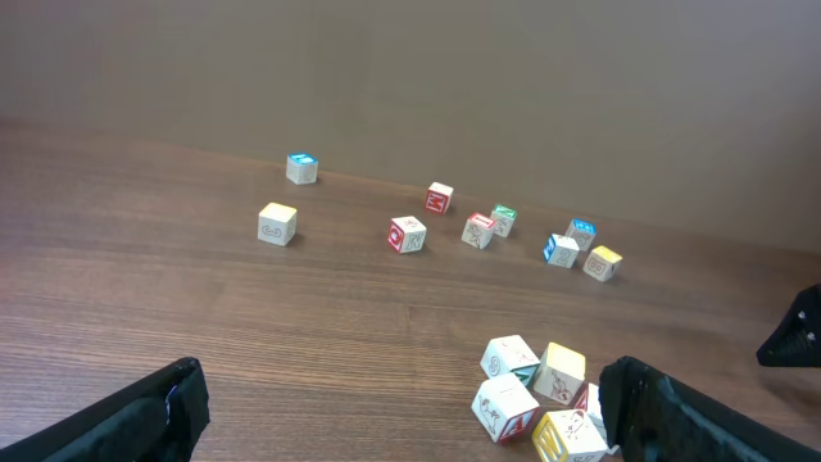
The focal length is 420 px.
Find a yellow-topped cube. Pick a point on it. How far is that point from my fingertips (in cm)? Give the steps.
Where the fingertips would meet: pixel (408, 379), depth ~ 9.5 cm
Yellow-topped cube: pixel (559, 376), depth ~ 31.8 cm
Forward = object depth - fingertip depth = 31.8 - 9.5 = 22.3 cm
Right of the fingertips ~ 11.4 cm
Down from the fingertips ~ 7.7 cm
Distance = sqrt(forward**2 + right**2 + down**2) = sqrt(22.3**2 + 11.4**2 + 7.7**2) = 26.2 cm
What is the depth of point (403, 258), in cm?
45.6
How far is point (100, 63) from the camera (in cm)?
52.2
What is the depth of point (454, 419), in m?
0.29
